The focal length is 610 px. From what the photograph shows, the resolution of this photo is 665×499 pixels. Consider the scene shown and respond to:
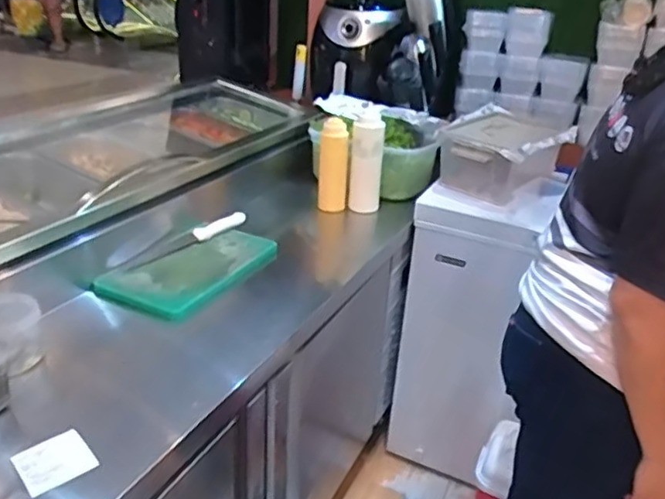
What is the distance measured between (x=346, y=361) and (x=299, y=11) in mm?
1304

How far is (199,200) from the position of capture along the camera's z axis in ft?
4.737

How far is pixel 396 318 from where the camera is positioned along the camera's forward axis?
1.671 m

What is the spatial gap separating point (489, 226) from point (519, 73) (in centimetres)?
64.5

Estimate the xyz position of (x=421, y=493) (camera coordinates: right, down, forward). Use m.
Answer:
(0.262, 0.722, 1.799)

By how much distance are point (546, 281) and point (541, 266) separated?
32mm

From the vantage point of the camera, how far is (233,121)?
1939 mm

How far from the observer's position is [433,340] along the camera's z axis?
72.30 inches

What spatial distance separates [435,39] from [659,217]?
1.160 m

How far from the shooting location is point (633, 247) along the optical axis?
81.4cm

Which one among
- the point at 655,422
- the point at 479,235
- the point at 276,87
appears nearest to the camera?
the point at 655,422

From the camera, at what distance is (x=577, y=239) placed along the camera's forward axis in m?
0.935

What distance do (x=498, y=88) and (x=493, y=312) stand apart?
0.700 m

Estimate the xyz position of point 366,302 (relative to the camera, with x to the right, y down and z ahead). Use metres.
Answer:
(0.079, 0.120, 1.390)

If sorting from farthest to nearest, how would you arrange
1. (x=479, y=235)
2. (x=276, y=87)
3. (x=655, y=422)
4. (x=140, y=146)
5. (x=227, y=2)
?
(x=276, y=87) > (x=227, y=2) > (x=140, y=146) > (x=479, y=235) > (x=655, y=422)

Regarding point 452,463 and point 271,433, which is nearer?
point 271,433

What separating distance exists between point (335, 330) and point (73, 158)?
76.2 cm

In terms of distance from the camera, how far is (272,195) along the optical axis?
5.660 feet

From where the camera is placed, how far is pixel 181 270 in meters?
1.197

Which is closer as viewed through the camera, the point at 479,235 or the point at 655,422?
the point at 655,422

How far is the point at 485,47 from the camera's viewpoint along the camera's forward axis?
184.8 cm

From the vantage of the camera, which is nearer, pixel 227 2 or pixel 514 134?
pixel 514 134

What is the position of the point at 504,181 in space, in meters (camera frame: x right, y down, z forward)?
(0.429, -0.170, 1.503)
